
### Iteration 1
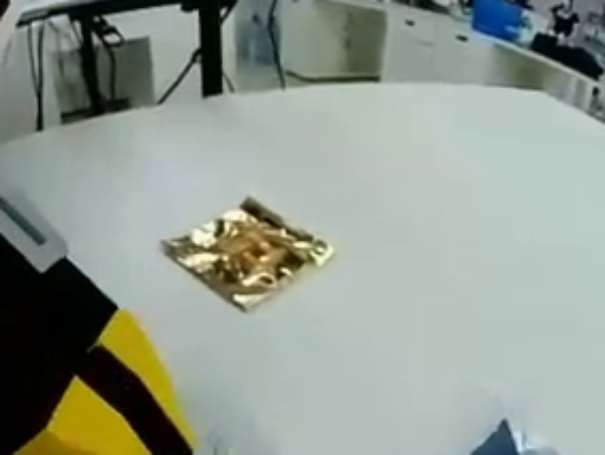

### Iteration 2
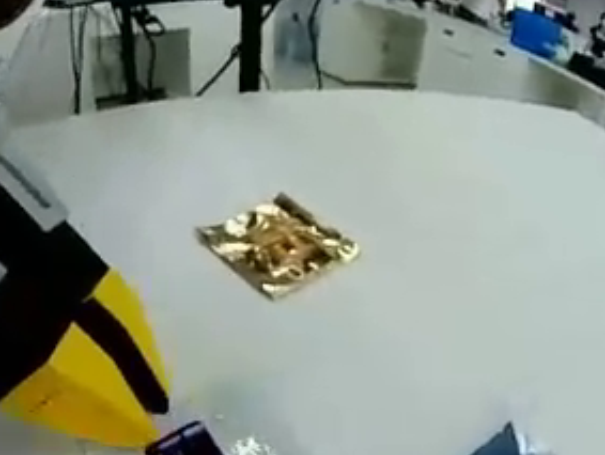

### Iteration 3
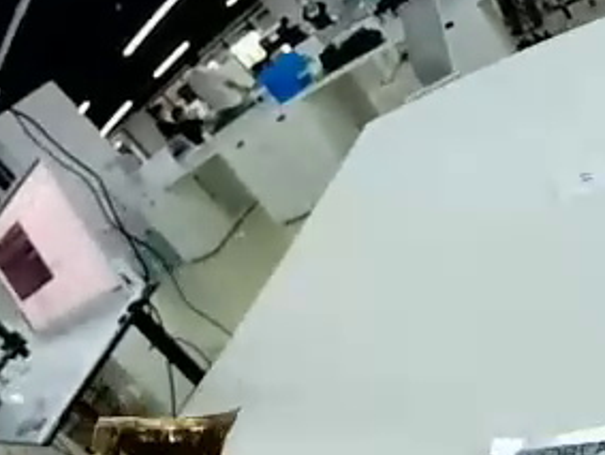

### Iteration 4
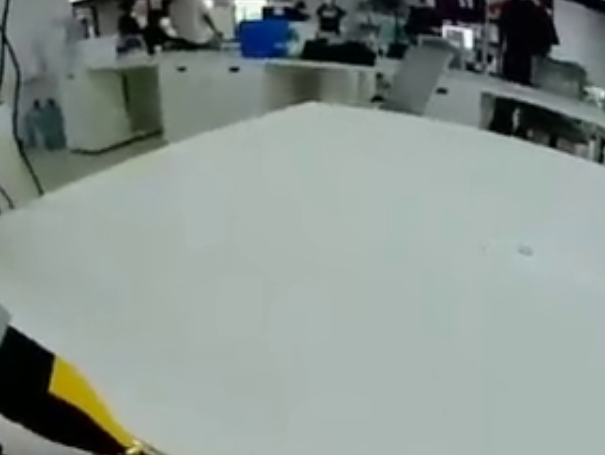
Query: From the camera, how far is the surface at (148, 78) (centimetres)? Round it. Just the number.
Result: 345
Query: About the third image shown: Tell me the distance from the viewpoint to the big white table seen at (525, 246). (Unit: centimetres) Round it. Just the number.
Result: 40
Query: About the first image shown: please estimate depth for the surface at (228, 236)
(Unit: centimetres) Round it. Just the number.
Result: 23
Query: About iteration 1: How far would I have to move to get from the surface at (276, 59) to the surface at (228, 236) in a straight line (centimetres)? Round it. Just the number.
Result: 370
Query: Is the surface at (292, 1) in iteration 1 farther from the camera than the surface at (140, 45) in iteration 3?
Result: No.
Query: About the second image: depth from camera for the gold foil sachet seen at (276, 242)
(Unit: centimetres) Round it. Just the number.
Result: 24
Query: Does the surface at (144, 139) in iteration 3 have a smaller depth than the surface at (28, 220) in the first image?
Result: No.
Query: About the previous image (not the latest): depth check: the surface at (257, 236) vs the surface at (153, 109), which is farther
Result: surface at (153, 109)
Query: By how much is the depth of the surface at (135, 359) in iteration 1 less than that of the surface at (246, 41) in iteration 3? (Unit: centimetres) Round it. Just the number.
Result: 545
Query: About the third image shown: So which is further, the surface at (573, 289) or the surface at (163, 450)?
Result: surface at (573, 289)
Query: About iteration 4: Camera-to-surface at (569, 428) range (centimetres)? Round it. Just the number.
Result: 19
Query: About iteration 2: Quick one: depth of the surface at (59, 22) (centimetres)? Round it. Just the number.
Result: 134
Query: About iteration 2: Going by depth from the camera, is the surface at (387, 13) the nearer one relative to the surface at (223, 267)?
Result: No.
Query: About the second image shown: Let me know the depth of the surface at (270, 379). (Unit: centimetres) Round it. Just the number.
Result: 16
